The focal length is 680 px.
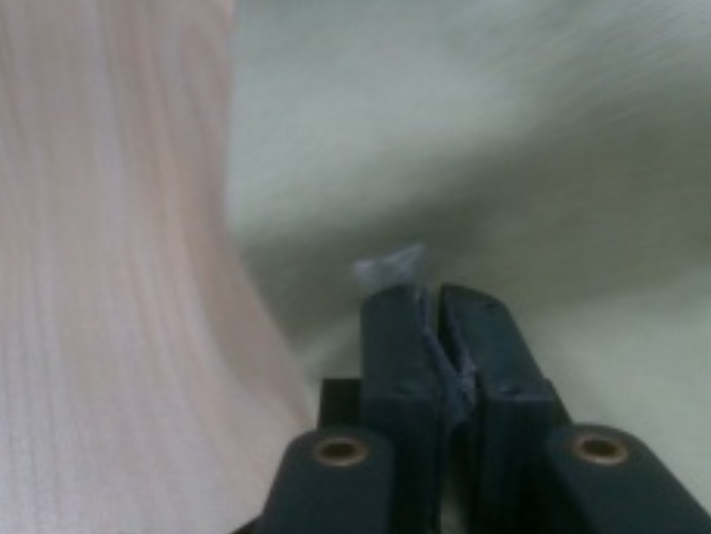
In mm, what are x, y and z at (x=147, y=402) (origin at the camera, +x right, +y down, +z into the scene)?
(-40, 26, 129)

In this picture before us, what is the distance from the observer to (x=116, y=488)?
0.120 meters

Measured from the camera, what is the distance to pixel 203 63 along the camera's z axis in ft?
0.589

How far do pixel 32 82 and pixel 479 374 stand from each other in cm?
16.0

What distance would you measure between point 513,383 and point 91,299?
0.333 ft

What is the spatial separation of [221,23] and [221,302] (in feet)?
0.291

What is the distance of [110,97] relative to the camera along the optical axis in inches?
6.95

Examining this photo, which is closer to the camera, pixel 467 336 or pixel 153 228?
pixel 467 336

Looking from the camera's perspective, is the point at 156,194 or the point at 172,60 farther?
the point at 172,60

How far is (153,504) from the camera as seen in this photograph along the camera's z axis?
0.118 m

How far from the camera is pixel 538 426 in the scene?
0.231ft

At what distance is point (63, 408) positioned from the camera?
0.130 m

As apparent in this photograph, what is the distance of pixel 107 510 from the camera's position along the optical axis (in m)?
0.118

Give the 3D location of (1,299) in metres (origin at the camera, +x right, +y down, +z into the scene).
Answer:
(-0.076, 0.007, 0.146)

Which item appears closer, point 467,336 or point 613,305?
point 467,336

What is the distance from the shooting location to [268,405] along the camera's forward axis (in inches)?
4.94

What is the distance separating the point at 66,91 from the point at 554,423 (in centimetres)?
15.9

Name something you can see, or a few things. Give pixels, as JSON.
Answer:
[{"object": "sock", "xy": [516, 125]}]
